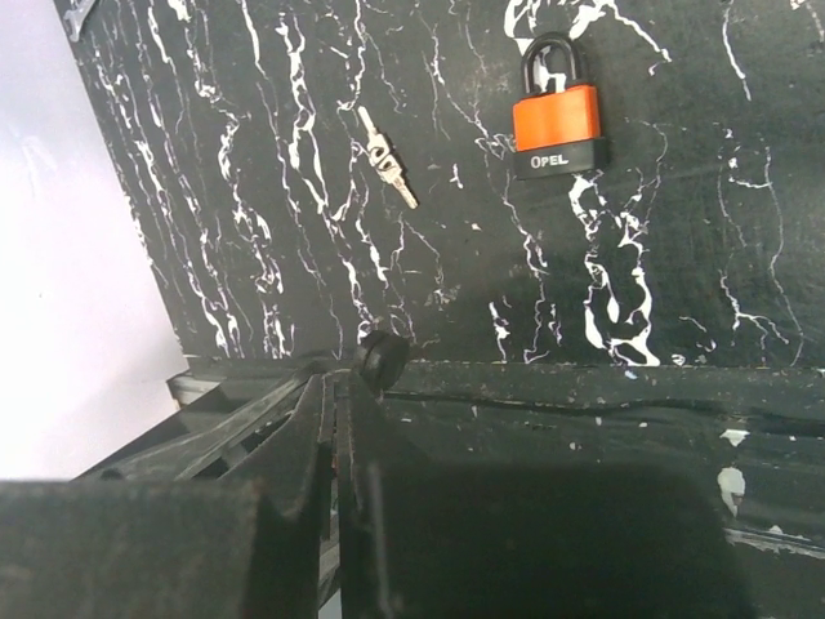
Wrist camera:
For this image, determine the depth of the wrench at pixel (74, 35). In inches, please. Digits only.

26.2

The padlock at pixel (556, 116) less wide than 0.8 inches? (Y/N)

N

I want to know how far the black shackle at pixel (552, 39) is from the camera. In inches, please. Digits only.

11.4

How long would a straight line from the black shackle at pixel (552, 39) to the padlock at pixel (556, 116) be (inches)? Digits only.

1.7

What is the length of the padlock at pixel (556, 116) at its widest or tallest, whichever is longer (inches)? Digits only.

2.9

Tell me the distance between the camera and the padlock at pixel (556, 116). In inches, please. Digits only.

11.2

